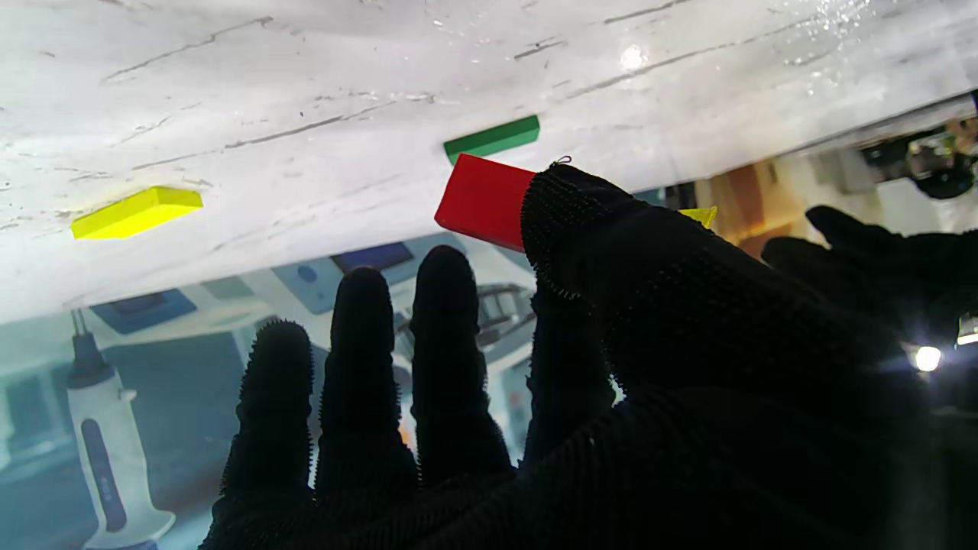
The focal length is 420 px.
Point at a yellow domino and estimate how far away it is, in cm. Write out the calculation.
Pixel: (138, 211)
Endpoints: (74, 238), (195, 190)
Apparent span = √((195 − 74)² + (238 − 190)²) = 130 px
True span ≈ 5.0 cm
Distance = focal length × true span / apparent span = 420 × 5.0 / 130 = 16.2 cm
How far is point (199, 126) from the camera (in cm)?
11.4
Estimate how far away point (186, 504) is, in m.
0.463
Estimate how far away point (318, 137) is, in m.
0.142
